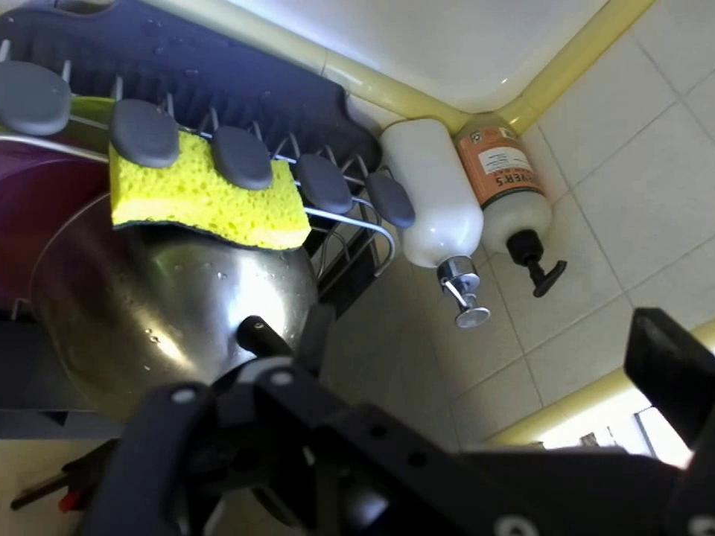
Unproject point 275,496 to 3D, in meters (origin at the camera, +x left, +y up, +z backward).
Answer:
(0.017, -0.047, -0.113)

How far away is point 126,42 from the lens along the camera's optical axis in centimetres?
38.1

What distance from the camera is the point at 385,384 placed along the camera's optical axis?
2.150 ft

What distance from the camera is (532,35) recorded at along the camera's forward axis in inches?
19.17

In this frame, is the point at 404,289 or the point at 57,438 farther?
the point at 404,289

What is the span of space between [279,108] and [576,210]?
0.869 ft

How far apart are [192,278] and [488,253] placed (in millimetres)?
318

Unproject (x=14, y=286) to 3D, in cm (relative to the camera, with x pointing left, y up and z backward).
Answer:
(23.6, -1.3, -38.5)

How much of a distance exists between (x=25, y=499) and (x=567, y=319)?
3.671ft

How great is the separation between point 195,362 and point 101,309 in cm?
6.4

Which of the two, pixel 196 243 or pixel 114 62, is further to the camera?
pixel 114 62

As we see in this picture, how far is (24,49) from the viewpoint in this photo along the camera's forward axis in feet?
1.210

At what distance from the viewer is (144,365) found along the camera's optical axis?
331 millimetres

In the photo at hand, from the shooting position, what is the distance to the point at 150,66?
396 mm

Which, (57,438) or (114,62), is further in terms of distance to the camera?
(57,438)

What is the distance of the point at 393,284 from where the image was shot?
68.0 cm

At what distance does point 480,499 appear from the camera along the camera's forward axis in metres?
0.073
